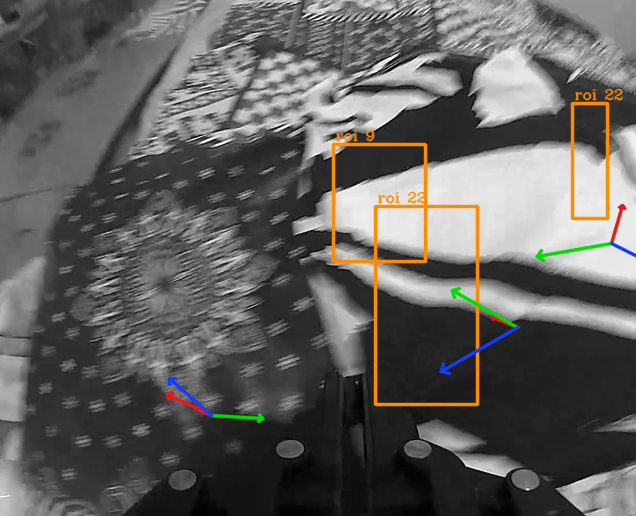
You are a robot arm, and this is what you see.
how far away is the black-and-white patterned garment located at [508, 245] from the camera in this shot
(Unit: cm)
~13.0 centimetres
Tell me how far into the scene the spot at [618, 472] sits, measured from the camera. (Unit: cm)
~7.0 centimetres
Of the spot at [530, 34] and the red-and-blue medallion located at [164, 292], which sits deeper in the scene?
The spot at [530, 34]
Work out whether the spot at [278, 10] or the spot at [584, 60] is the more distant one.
The spot at [278, 10]
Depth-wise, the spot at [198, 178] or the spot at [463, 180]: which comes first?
The spot at [463, 180]
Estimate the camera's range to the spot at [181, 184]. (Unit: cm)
~18.4 centimetres
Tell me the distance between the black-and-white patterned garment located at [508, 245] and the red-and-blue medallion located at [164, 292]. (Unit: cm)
~15.7 centimetres
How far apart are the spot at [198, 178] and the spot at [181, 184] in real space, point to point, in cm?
~1.1 centimetres
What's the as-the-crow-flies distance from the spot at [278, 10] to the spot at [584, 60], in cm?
~39.4 centimetres
